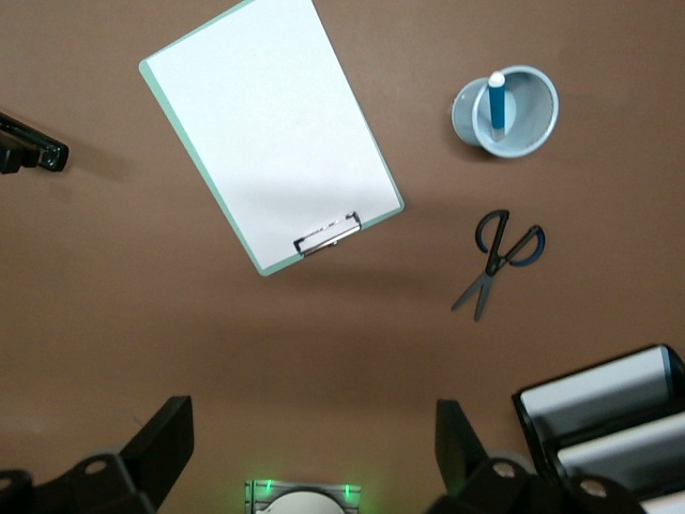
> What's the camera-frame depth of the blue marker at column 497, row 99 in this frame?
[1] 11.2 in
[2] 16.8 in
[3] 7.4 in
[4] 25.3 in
2
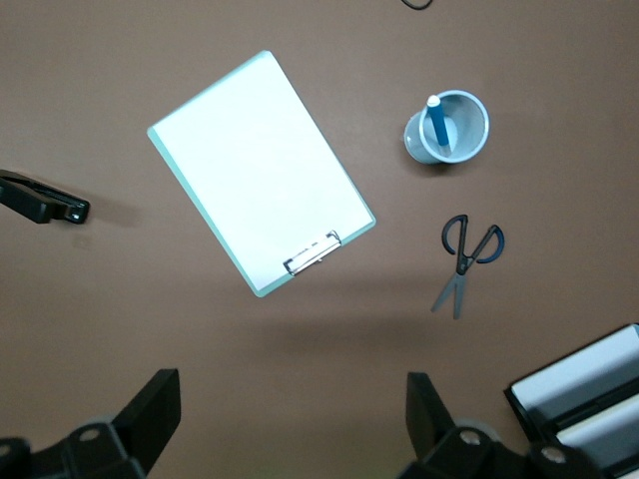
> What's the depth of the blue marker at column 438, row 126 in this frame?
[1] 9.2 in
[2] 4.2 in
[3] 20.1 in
3
